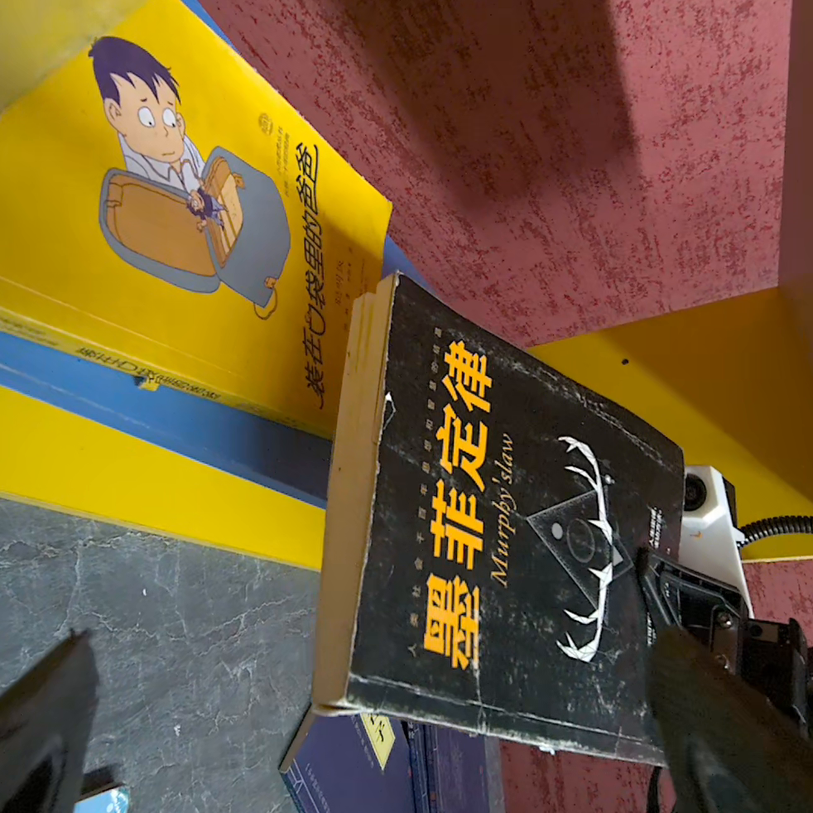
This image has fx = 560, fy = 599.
Q: If the camera pans steadily, which direction, left or right, makes the yellow cartoon-cover book @ 166,230 drop out of view soonest? Format: JSON
A: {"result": "right"}
Q: If this scene were split into depth-ordered layers for compositing, would the layer for the yellow cartoon-cover book @ 166,230 sit above the layer for the navy book @ 343,768? Format: JSON
A: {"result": "yes"}
Q: If you tore the picture into two strips with a vertical tear separating the black book @ 503,485 from the yellow cartoon-cover book @ 166,230, which strip would the yellow cartoon-cover book @ 166,230 be on, the right or left strip? Format: JSON
A: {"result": "left"}
Q: When painting this scene from back to front, would the navy book @ 343,768 be painted after the black book @ 503,485? Format: JSON
A: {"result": "no"}
Q: After a horizontal flip of the picture, would the black book @ 503,485 sit further to the left or right than the navy book @ 343,768? Format: JSON
A: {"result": "left"}
